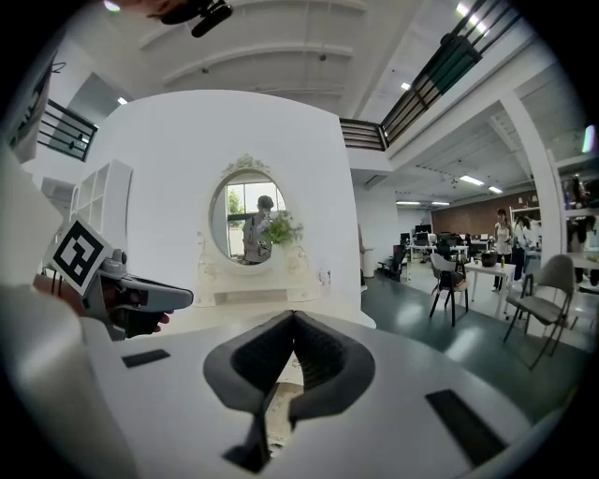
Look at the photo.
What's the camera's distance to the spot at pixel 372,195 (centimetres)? The depth is 354.8 cm.
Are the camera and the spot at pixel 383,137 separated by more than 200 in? no
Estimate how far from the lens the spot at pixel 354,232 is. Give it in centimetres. Roughly 83.1 cm from the viewpoint.
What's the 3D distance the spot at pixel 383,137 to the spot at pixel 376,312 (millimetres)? Approximately 3437 mm.
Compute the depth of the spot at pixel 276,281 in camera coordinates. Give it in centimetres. Somewhere near 70.2 cm.
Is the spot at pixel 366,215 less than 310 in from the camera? yes
